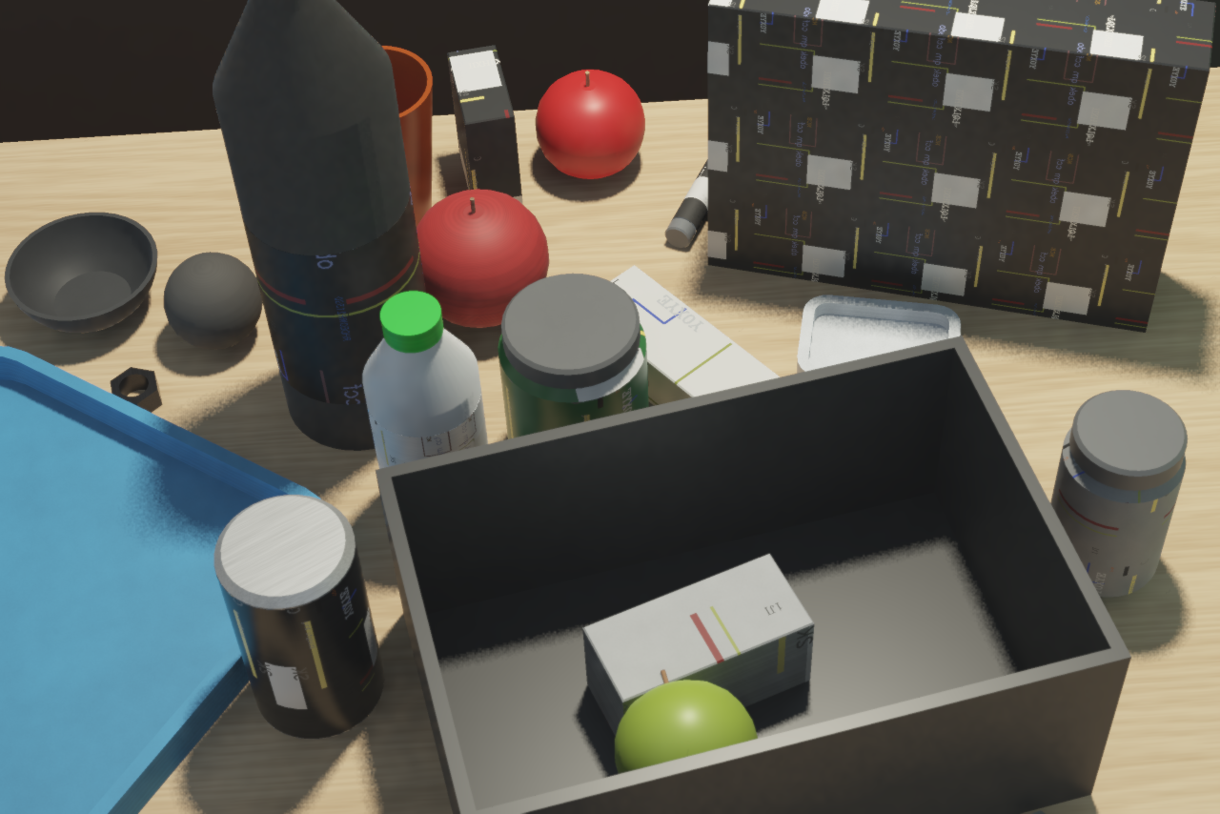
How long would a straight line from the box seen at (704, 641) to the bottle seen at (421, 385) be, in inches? 7.4
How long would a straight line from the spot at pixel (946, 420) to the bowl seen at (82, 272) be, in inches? 21.1
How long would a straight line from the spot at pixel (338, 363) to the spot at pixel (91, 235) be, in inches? 9.4
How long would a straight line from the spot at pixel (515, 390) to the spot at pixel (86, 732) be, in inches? 10.9
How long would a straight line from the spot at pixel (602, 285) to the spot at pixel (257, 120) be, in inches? 8.3
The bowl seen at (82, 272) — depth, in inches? 48.2
